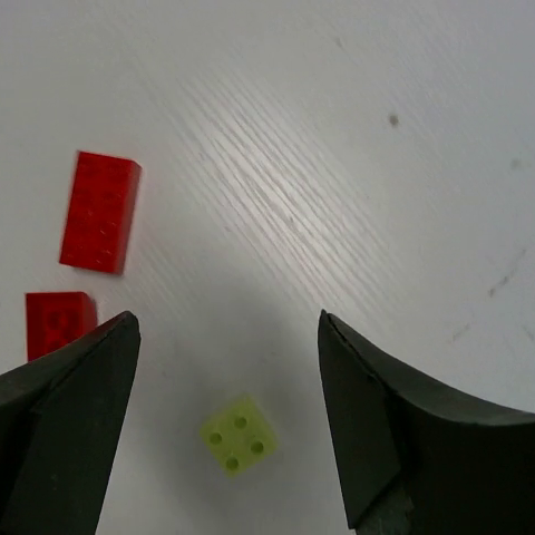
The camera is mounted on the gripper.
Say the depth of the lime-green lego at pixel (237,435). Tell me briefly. Looking through the camera, the lime-green lego at pixel (237,435) is about 23.5cm away.
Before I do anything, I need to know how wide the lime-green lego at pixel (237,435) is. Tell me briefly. The breadth of the lime-green lego at pixel (237,435) is about 3.3cm.
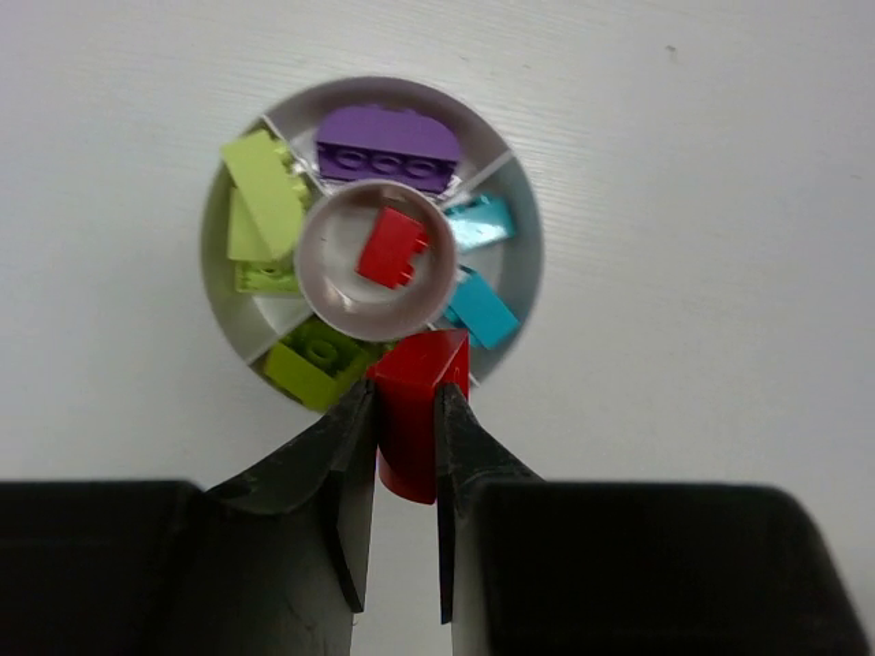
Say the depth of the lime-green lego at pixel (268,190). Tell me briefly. Looking through the camera, the lime-green lego at pixel (268,190) is about 20.3cm away.
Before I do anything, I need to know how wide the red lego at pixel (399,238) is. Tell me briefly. The breadth of the red lego at pixel (399,238) is about 1.8cm.
